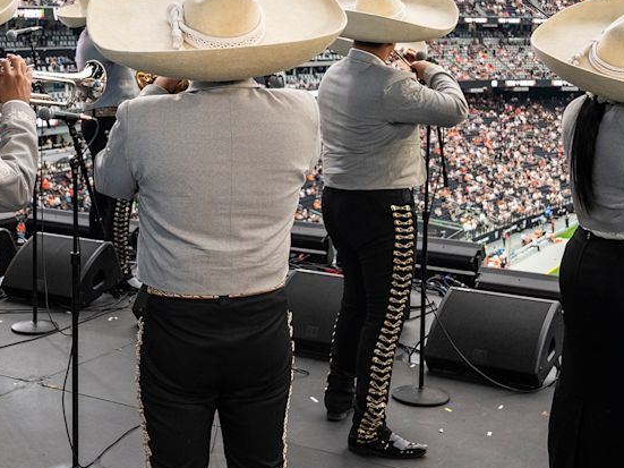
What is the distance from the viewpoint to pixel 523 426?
4433 mm

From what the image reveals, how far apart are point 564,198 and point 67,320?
22.5m

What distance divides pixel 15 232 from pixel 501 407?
14.9ft

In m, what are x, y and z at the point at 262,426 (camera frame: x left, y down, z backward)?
(0.12, 0.47, -2.34)

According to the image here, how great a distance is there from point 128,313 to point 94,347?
73cm

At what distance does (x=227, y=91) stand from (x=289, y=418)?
8.17 feet

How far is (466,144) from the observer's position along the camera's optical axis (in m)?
30.2

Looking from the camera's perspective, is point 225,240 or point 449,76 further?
point 449,76

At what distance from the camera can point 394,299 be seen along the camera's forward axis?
3982 millimetres

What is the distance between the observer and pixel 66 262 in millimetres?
6060

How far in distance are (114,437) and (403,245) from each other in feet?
4.84

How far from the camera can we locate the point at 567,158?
341cm

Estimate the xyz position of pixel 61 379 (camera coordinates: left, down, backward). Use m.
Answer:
(1.28, 0.74, -4.85)

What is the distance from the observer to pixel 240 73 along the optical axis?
2.19 meters

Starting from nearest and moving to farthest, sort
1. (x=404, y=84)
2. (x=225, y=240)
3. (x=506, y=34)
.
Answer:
(x=225, y=240) → (x=404, y=84) → (x=506, y=34)

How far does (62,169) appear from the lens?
2476 cm

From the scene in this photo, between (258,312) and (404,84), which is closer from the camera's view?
(258,312)

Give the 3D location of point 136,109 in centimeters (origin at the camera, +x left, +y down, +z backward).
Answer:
(41, -29, -221)

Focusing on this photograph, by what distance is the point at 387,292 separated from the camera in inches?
157

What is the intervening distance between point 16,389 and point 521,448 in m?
2.39

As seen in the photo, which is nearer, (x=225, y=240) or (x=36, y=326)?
(x=225, y=240)

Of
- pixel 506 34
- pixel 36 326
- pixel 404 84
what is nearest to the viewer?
pixel 404 84

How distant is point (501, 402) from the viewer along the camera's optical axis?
472 centimetres
